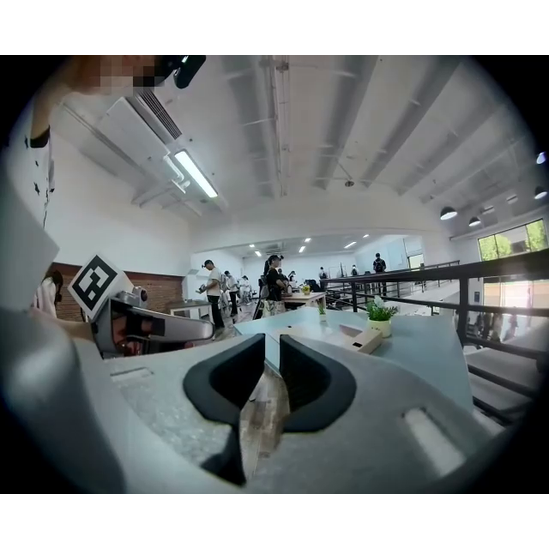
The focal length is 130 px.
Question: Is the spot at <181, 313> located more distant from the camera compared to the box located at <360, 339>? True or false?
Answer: true

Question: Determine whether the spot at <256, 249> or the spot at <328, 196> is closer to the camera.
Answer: The spot at <328, 196>, I think.

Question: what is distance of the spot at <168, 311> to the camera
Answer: Looks like 2.69 m.

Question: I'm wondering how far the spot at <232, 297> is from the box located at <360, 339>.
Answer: 4.70 m

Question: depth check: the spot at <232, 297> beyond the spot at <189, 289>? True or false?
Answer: true

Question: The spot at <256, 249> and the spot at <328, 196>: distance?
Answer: My estimate is 3.29 m.

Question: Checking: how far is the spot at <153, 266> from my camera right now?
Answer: 2.31 m.

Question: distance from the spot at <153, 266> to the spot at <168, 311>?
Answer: ~1.20 m

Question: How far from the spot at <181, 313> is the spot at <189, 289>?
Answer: Around 0.74 m.

